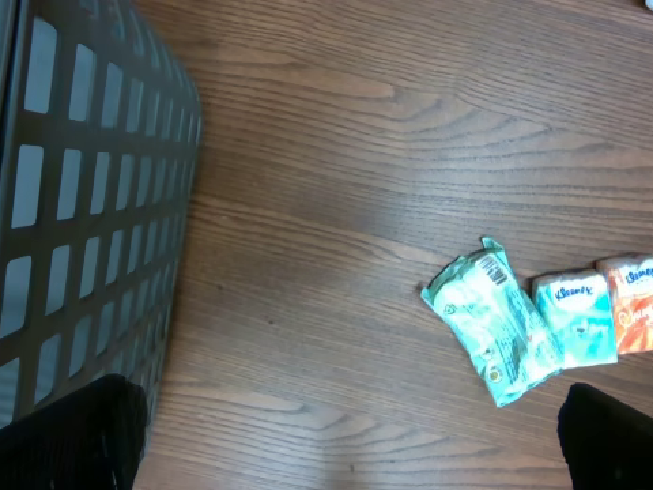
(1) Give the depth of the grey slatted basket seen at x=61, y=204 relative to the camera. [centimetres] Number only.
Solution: 16
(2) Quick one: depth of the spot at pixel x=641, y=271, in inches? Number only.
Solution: 13
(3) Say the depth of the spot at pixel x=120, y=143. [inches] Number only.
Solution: 8
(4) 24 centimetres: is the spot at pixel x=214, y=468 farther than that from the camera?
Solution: Yes
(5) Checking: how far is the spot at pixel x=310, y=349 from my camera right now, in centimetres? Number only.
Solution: 39
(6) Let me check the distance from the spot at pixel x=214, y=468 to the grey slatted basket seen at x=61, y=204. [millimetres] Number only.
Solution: 336
